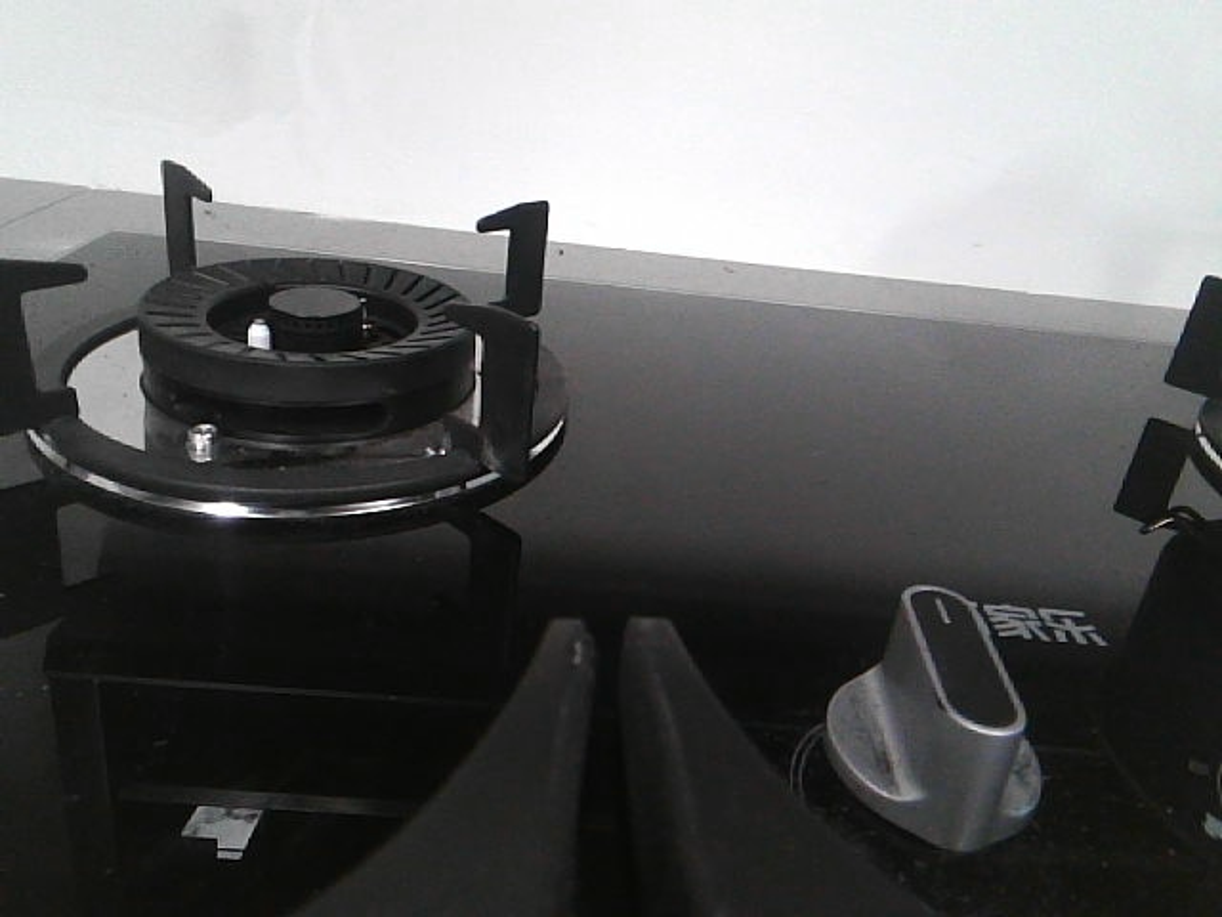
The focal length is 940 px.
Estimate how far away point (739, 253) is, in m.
0.59
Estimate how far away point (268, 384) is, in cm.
27.5
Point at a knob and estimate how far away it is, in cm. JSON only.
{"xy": [936, 717], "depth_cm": 17.9}
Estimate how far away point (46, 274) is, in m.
0.25
